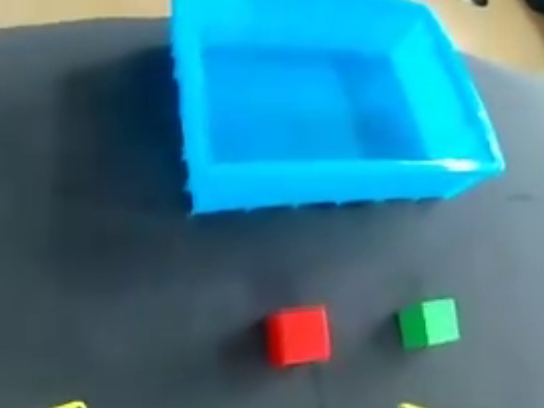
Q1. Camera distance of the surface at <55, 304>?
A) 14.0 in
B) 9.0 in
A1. B)

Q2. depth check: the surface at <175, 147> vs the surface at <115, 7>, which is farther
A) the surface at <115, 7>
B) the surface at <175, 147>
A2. A)

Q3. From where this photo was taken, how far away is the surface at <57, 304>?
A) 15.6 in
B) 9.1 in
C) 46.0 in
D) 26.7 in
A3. B)

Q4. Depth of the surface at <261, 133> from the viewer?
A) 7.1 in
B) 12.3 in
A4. B)

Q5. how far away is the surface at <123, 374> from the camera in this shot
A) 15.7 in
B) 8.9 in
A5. B)

